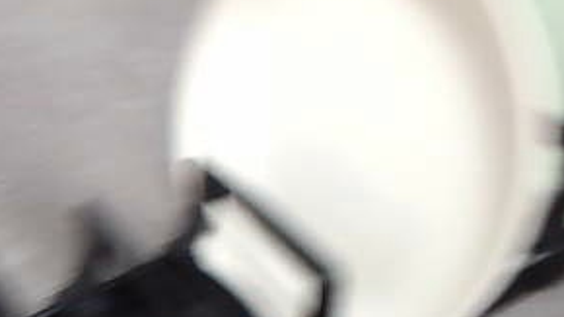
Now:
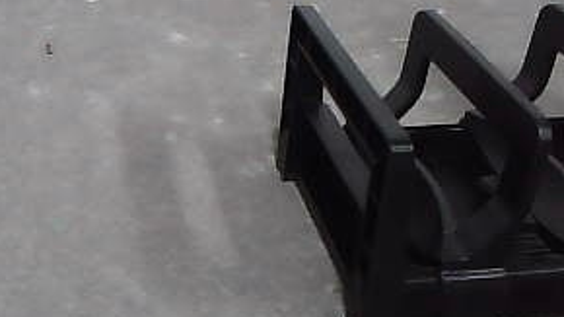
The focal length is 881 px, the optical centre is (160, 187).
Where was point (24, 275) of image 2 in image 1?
out of view
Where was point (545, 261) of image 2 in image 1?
out of view
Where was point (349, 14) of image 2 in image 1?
out of view
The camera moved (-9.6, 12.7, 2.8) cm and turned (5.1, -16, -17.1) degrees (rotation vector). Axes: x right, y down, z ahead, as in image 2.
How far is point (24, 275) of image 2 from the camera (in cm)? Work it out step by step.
In image 1: out of view, so can't triangulate
Depth by eye ≈ 33.9 cm
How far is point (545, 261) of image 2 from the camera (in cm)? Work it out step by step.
In image 1: out of view, so can't triangulate
Depth by eye ≈ 31.4 cm
